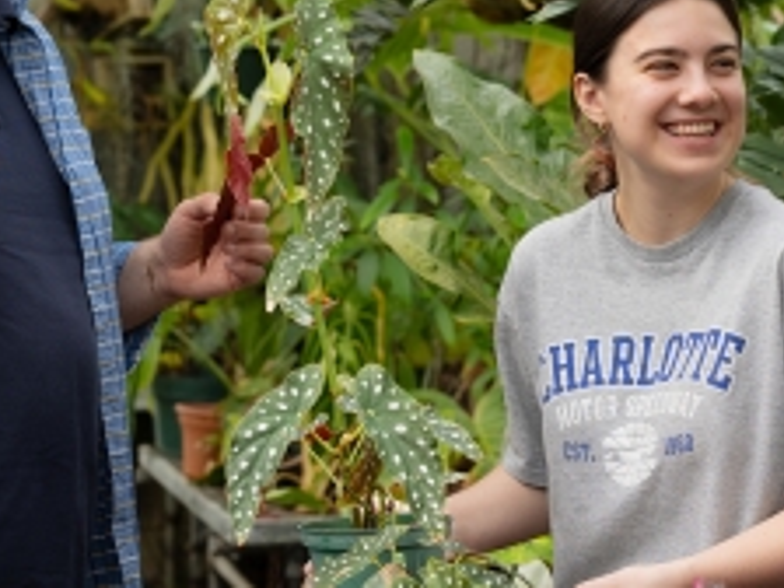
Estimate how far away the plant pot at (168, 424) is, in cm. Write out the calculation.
Edges: (179, 370), (179, 457)
Physical span ≈ 19.7 cm
Span in the image = 457 - 370 = 87 px
Focal length ≈ 2250 px
Depth = focal length · physical span / span in the image = 2250 · 19.7 / 87 = 509.5 cm
